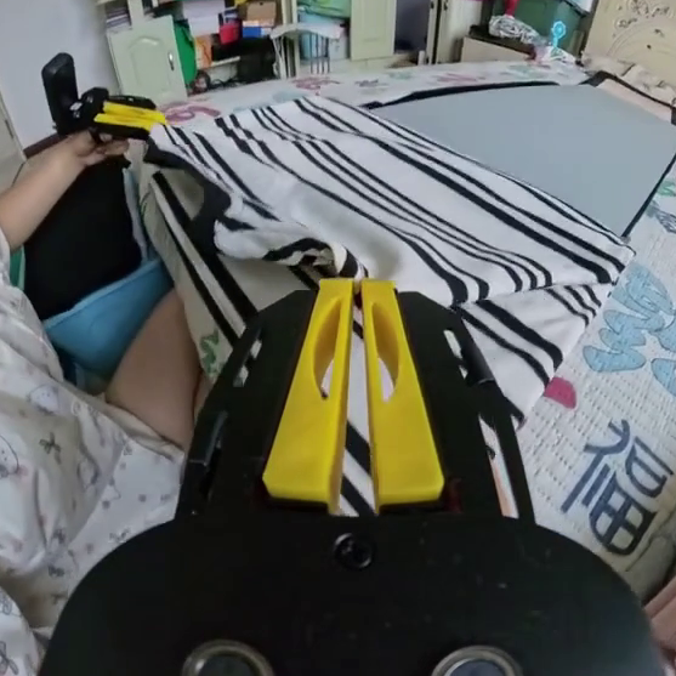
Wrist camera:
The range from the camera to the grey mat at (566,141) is 61 cm.
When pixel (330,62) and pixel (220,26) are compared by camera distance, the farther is pixel (330,62).
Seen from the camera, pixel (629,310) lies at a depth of 38 cm.
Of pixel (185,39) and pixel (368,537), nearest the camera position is pixel (368,537).
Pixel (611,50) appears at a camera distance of 154 cm.
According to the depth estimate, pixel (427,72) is 107 cm from the camera.
